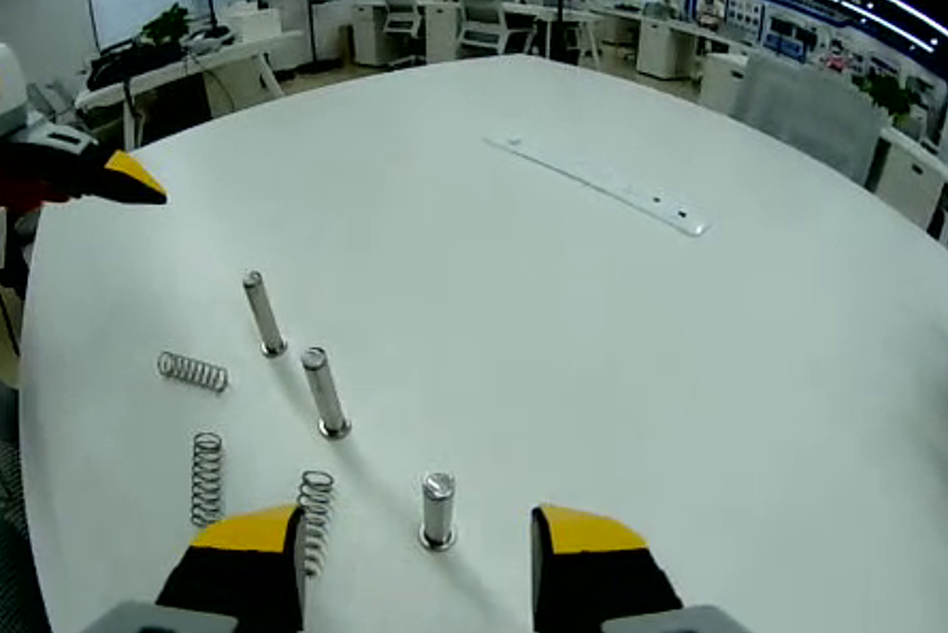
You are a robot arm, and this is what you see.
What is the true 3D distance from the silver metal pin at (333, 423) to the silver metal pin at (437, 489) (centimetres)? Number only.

9.3

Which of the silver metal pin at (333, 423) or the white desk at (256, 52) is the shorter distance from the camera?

silver metal pin

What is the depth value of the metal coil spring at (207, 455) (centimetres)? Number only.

22.2

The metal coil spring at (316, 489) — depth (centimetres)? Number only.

20.8

